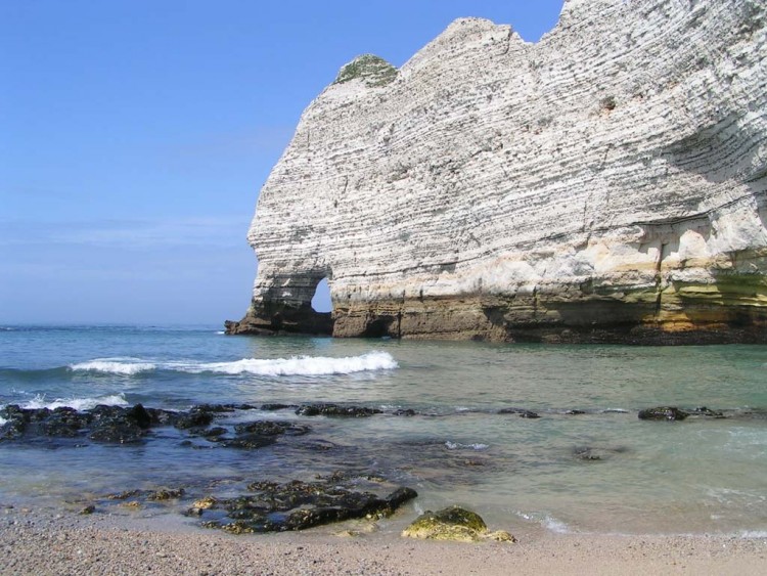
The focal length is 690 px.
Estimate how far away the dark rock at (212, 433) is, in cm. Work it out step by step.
Edges: (202, 436), (227, 430)
Actual size ≈ 33.2 cm
Apparent size = sqrt((227 - 202)^2 + (436 - 430)^2) = 26 px
Distance = focal length * actual size / apparent size = 690 * 33.2 / 26 = 881.1 cm
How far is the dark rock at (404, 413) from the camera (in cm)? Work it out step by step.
Edges: (392, 412), (417, 412)
Actual size ≈ 37.0 cm
Apparent size = 417 - 392 = 25 px
Distance = focal length * actual size / apparent size = 690 * 37.0 / 25 = 1021.2 cm
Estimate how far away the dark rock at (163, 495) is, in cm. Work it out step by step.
Edges: (148, 494), (183, 494)
Actual size ≈ 29.8 cm
Apparent size = 183 - 148 = 35 px
Distance = focal length * actual size / apparent size = 690 * 29.8 / 35 = 587.5 cm
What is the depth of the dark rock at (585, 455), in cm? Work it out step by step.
Edges: (573, 452), (601, 457)
Actual size ≈ 31.3 cm
Apparent size = sqrt((601 - 573)^2 + (457 - 452)^2) = 28 px
Distance = focal length * actual size / apparent size = 690 * 31.3 / 28 = 771.3 cm
